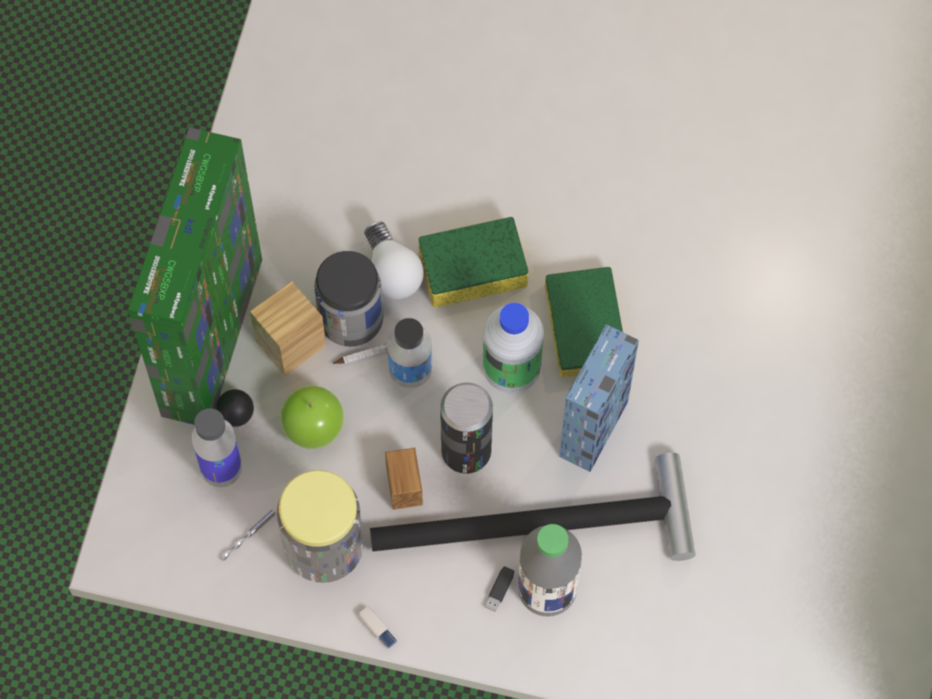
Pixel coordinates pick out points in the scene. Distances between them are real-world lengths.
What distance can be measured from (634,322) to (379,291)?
286 millimetres

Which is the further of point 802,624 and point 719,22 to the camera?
point 719,22

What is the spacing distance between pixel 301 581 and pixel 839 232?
70.2cm

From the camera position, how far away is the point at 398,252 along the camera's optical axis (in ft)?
8.634

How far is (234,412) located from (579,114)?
52.3 cm

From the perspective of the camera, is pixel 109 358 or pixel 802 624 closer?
pixel 802 624

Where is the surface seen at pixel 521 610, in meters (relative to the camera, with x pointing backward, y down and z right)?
(-2.537, 0.269, 0.057)

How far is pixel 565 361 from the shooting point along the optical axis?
2.615 meters

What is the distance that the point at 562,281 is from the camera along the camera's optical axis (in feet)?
8.695

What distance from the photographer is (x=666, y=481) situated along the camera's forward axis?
256.5cm

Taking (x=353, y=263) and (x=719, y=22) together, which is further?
(x=719, y=22)

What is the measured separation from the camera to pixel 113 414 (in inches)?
132.59

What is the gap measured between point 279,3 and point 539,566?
0.776m

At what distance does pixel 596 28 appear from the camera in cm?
280.0

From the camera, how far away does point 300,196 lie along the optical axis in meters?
2.718

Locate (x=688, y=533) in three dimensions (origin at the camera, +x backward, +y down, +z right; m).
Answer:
(-2.544, 0.190, 0.229)

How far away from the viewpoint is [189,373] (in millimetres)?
2472
